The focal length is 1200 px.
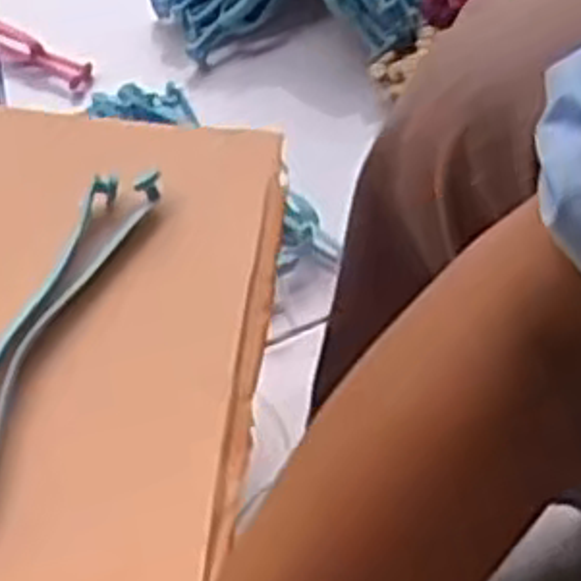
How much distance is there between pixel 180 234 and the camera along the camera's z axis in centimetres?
47.9

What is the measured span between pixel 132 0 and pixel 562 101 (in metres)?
0.771

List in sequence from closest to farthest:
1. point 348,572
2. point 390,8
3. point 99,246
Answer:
point 348,572, point 99,246, point 390,8

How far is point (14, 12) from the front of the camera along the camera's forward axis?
951 mm

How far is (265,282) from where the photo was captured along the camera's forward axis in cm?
47.4

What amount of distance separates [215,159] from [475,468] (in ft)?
0.771

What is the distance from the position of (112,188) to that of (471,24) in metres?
0.168

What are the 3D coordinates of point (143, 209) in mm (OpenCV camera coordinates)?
(-59, -33, 481)

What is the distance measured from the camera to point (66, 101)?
0.846 metres

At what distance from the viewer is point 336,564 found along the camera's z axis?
300 millimetres

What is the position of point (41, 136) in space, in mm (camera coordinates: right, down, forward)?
(-103, -64, 492)

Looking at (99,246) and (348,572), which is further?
(99,246)

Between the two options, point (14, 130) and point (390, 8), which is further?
point (390, 8)

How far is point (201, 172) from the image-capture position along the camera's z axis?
19.43 inches

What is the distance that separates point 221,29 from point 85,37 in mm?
205

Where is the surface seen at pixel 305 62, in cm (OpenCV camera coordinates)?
(1.2, -17.4, 90.3)

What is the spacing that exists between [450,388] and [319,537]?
0.158 feet

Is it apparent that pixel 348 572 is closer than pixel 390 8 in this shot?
Yes

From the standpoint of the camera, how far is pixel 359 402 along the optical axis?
1.013 feet

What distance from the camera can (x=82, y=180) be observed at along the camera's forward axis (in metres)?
0.490

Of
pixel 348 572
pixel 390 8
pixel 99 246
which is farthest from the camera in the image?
pixel 390 8

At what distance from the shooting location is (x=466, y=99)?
0.372 meters

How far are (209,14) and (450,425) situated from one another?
61.6 cm
